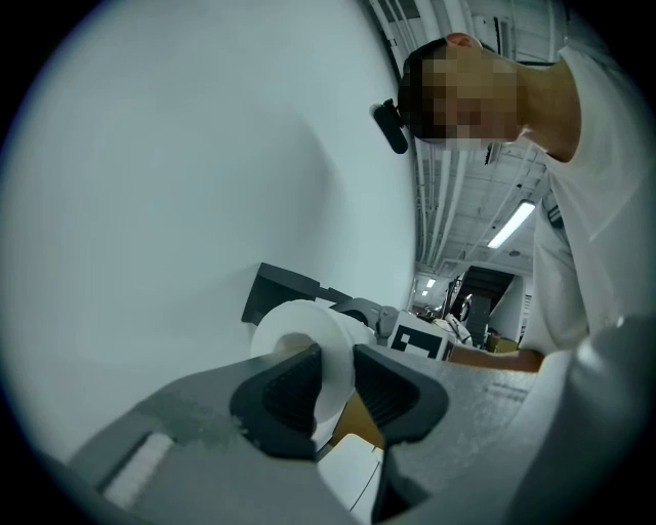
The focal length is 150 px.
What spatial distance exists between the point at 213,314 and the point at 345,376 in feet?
0.610

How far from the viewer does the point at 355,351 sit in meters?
0.096

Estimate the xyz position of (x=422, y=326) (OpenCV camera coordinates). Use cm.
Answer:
(10.2, 6.7, 14.7)

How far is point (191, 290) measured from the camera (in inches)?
5.84

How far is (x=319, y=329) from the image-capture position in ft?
0.336

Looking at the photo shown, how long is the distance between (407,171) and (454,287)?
3776mm

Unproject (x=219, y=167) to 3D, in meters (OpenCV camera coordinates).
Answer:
(-0.131, -0.117, 0.146)

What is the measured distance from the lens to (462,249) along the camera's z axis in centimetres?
251.4

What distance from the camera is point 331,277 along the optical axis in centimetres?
40.3

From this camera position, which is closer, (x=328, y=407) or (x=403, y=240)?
(x=328, y=407)

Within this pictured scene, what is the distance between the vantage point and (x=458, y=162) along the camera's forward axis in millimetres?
994

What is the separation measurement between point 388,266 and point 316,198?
2.679ft

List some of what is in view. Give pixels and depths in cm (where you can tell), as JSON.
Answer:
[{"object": "holder", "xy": [278, 290]}, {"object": "full roll", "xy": [309, 333], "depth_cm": 10.4}]

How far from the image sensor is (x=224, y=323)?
0.190 m

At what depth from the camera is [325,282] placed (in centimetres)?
38.6

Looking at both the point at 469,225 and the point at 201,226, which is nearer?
the point at 201,226

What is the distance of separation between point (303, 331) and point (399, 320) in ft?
0.393
